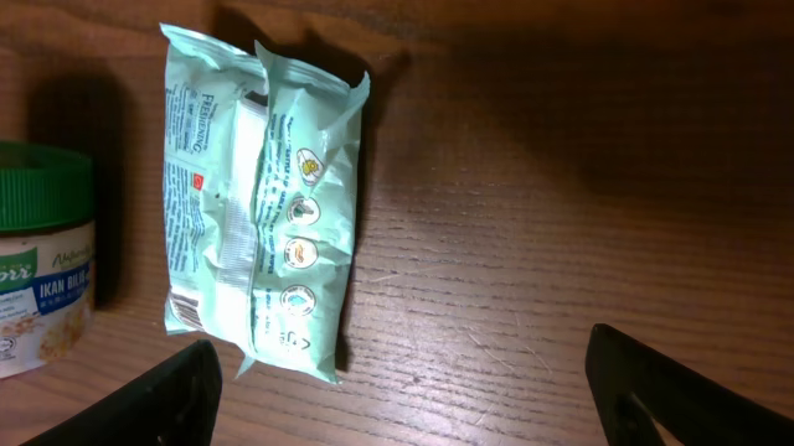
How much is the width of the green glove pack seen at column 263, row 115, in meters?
About 0.070 meters
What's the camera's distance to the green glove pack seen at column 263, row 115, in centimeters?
About 13.1 centimeters
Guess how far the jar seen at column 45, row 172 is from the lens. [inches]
About 5.8 inches
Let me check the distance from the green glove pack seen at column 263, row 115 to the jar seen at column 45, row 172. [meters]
About 0.089 meters
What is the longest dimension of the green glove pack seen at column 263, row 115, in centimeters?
About 10.9 centimeters
